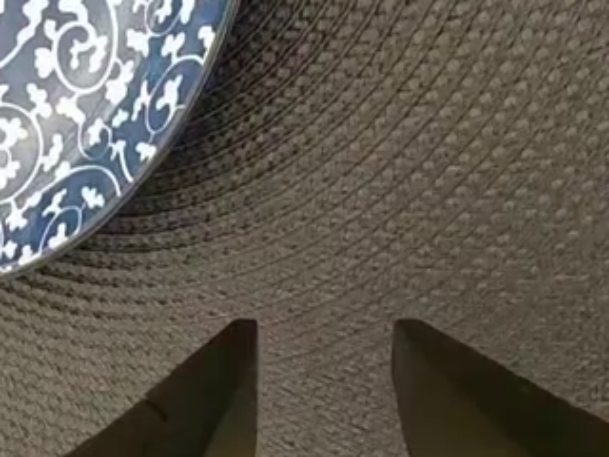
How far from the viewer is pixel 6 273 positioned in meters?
0.160

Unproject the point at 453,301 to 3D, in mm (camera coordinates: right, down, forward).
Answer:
(37, 18, 155)

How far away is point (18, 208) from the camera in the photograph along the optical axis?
166mm

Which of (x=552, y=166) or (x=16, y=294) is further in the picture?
(x=16, y=294)

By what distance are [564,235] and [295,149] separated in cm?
6.8

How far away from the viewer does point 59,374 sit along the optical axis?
18.9 cm

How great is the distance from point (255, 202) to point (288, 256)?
0.017 m

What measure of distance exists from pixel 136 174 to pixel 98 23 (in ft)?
0.147

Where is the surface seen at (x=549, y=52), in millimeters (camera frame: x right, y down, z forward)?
(55, -40, 142)

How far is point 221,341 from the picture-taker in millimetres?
92

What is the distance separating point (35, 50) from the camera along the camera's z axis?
16.4 cm

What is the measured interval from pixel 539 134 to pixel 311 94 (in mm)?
55

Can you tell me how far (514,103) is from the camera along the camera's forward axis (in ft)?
0.475

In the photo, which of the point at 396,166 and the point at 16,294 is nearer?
the point at 396,166

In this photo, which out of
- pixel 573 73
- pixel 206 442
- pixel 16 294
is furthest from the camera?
pixel 16 294

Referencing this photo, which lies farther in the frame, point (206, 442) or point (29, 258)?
point (29, 258)

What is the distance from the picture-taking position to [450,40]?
14.6 cm

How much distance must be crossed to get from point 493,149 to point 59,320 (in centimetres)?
13.5

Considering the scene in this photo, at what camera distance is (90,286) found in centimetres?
18.1

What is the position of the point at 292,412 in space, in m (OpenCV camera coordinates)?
(-0.004, 0.052, 0.171)

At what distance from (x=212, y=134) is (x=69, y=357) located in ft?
0.279

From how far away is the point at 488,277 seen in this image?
0.500 ft

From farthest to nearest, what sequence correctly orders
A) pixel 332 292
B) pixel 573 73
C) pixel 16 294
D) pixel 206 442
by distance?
pixel 16 294 > pixel 332 292 > pixel 573 73 > pixel 206 442
